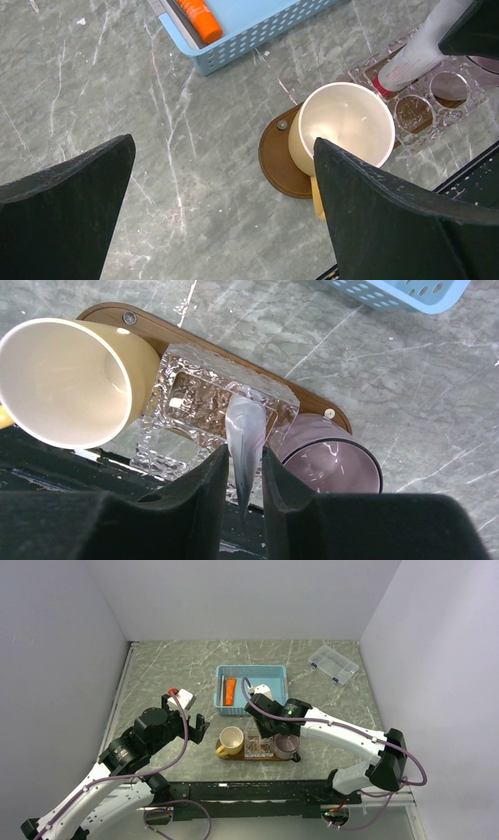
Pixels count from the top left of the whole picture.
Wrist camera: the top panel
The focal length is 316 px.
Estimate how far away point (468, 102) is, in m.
0.293
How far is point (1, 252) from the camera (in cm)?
6.6
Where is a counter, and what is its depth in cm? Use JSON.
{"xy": [37, 76], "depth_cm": 40.9}
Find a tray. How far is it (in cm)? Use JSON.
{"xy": [280, 159], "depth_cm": 35.2}
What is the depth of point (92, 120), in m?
0.393
